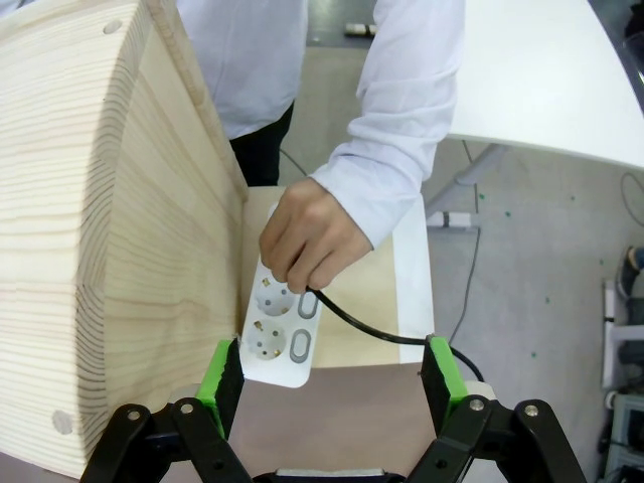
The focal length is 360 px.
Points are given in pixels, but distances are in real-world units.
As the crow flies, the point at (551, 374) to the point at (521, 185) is 84 cm.
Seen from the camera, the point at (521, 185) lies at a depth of 144 cm.
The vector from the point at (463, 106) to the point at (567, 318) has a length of 131 cm.
